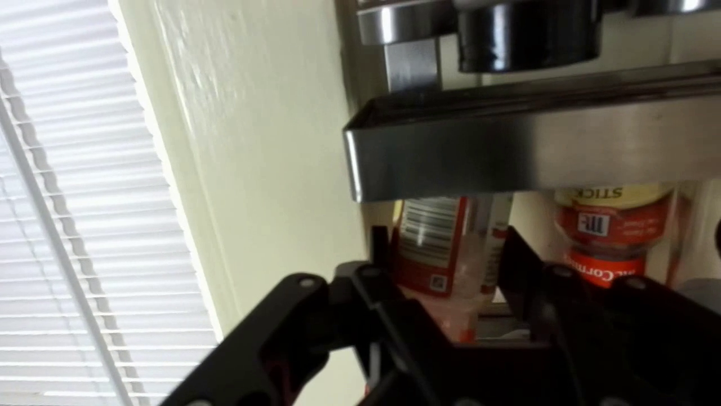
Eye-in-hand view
Report the depth value at pixel (x=323, y=18).
approximately 180 millimeters
Give an estimate of the distance between pixel (x=230, y=180) and pixel (x=369, y=76).
approximately 90 millimeters
In this picture, how far from the camera is pixel (x=369, y=76)?
approximately 200 millimeters
how far apart pixel (x=244, y=122) and pixel (x=323, y=18)
approximately 62 millimeters
So how far away from us is pixel (x=400, y=354) in this picture?
approximately 85 millimeters
Along the viewing direction, how far away is pixel (x=125, y=74)?
approximately 311 millimeters
At what distance from the camera does pixel (x=244, y=122) appear?
approximately 204 millimeters
